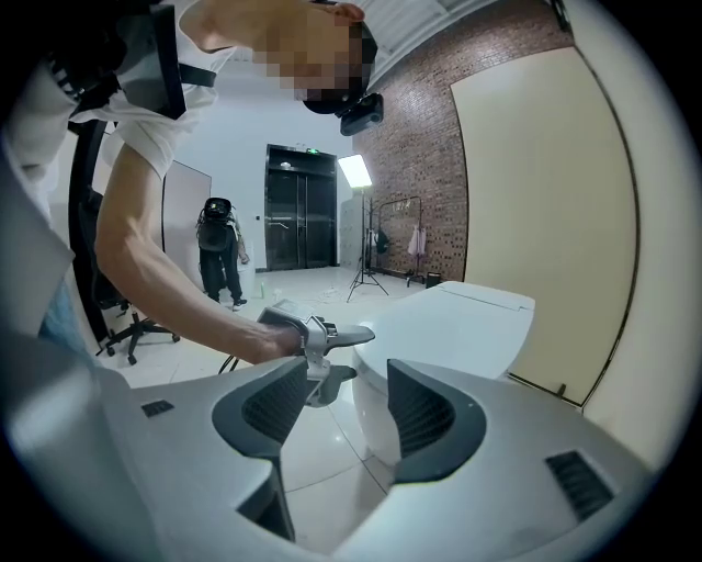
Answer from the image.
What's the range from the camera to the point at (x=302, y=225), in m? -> That's 4.101 m.
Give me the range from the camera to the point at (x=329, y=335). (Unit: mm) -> 248 mm or so.
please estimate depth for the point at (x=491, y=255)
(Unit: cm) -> Its depth is about 69.2 cm.
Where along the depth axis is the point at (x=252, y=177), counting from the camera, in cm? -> I'd say 320.0 cm.
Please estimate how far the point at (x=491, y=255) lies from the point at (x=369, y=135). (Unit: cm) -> Just about 444.0 cm.
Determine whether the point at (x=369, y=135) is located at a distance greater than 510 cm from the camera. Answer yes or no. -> no
